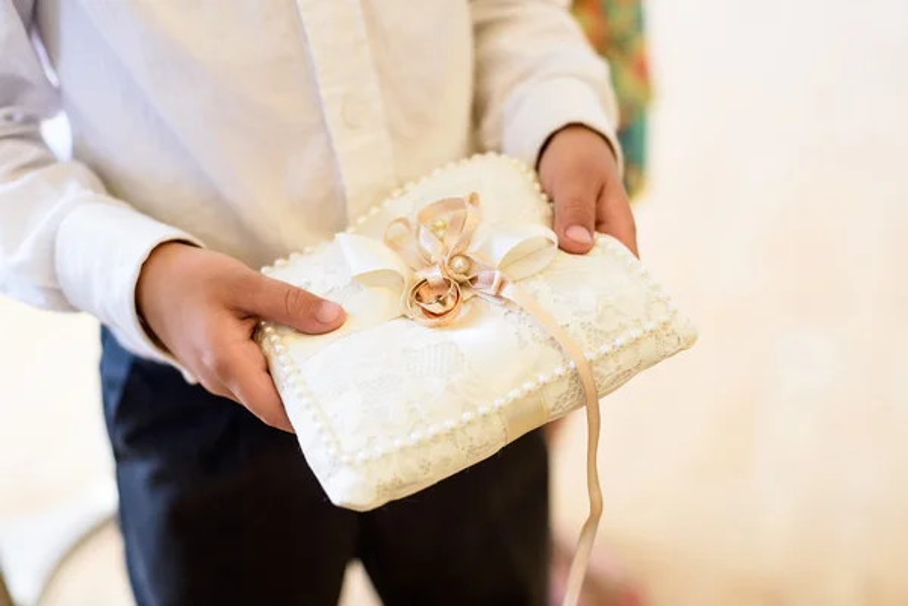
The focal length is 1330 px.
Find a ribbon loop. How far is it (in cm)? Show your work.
Position in the image: (447, 258)
Edges: (350, 267), (556, 249)
Apparent size = √((556 - 350)² + (267 - 249)²) = 207 px
True size ≈ 9.0 cm
Distance from the camera = focal length × true size / apparent size = 1330 × 9.0 / 207 = 57.8 cm
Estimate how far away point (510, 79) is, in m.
0.691
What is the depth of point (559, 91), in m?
0.668
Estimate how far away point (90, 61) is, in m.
0.599
